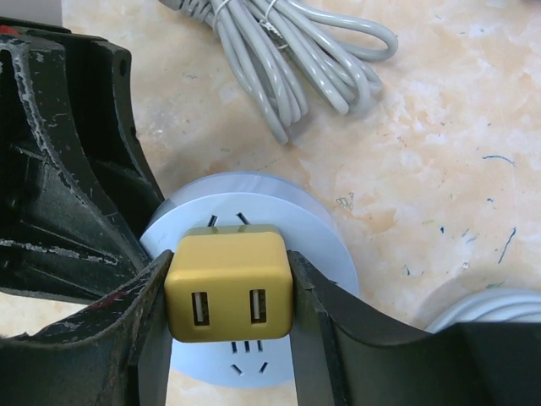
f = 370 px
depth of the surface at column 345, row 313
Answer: 3.3 inches.
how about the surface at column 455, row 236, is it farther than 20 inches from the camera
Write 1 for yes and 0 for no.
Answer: 0
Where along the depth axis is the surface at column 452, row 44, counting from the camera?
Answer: 10.0 inches.
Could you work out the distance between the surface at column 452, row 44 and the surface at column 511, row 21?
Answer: 1.6 inches.
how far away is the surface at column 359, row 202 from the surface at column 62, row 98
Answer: 7.1 inches.
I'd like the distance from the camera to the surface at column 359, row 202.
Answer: 9.5 inches.
